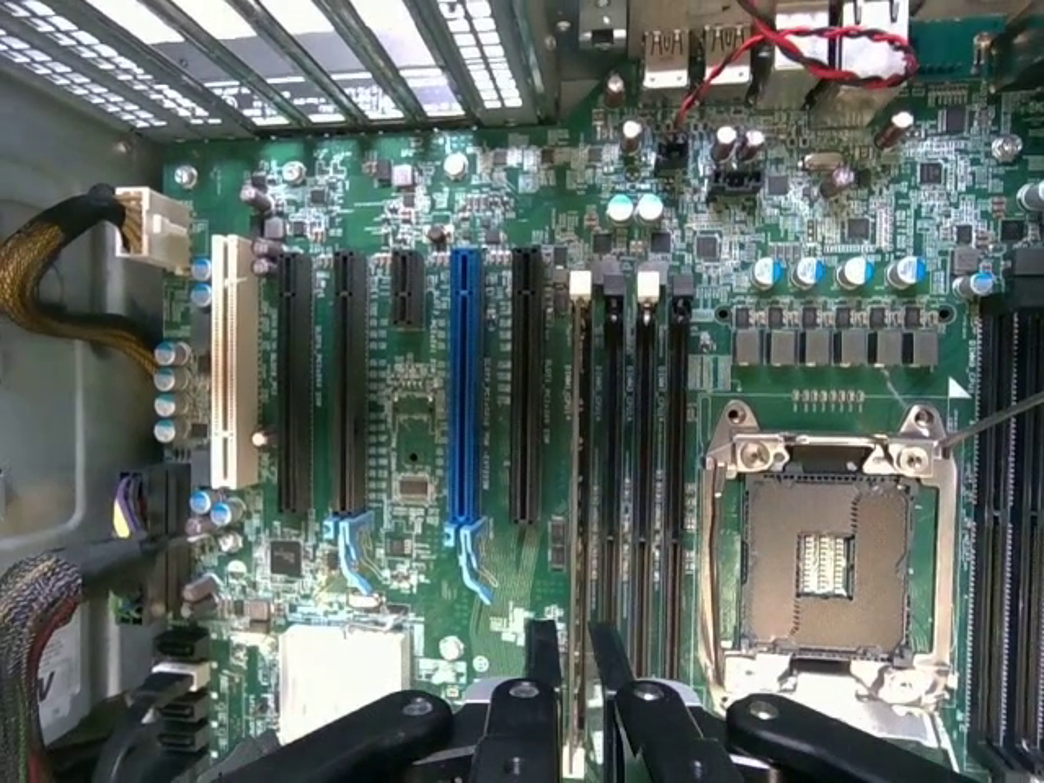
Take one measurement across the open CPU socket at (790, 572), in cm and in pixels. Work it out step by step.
True size ≈ 7.7 cm
Opposite edges: (701, 571), (954, 576)
Size in pixels = √((954 − 701)² + (576 − 571)²) = 253 px
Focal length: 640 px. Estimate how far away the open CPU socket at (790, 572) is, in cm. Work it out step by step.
Distance from the camera = focal length × true size / size in pixels = 640 × 7.7 / 253 = 19.5 cm
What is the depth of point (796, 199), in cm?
20.3
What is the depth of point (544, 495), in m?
0.22
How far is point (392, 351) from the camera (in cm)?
22.4
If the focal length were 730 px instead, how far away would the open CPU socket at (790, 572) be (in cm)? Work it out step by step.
Distance from the camera = focal length × true size / size in pixels = 730 × 7.7 / 253 = 22.2 cm
